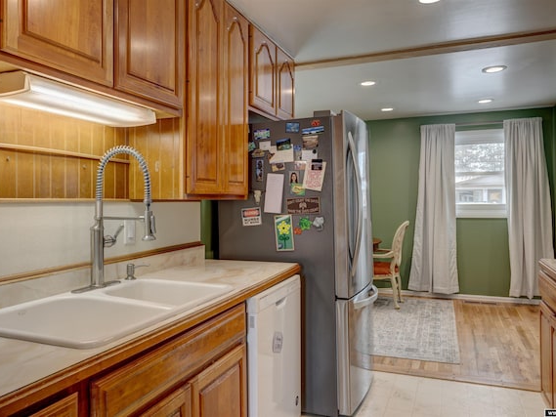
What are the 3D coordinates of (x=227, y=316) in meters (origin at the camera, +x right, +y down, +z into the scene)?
(-0.19, 0.41, 1.71)

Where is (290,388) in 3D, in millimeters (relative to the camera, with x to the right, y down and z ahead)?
(66, 938, 2356)

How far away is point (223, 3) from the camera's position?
7.41 ft

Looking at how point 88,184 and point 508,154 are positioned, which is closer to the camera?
point 88,184

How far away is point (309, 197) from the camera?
261cm

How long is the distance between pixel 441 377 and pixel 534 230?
9.50 feet

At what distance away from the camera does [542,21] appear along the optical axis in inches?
103

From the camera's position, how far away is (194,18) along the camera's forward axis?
2035 millimetres

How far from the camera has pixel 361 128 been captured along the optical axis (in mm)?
2868

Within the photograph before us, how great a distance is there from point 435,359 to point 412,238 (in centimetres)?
248

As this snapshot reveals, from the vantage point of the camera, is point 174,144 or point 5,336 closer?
point 5,336

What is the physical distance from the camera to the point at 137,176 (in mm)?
2120

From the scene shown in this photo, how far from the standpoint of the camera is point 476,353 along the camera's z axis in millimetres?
3712

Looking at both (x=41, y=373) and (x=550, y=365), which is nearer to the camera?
(x=41, y=373)

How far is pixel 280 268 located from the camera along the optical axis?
2411mm

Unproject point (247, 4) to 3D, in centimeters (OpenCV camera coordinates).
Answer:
(-16, -107, 237)

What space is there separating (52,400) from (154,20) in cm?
142

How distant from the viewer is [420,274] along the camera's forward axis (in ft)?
18.7

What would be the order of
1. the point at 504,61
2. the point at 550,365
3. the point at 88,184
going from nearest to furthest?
the point at 88,184, the point at 550,365, the point at 504,61

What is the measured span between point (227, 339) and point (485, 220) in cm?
474

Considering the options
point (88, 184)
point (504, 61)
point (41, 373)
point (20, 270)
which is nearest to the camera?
point (41, 373)

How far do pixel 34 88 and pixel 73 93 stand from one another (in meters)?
0.15

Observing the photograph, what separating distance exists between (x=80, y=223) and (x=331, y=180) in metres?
1.35
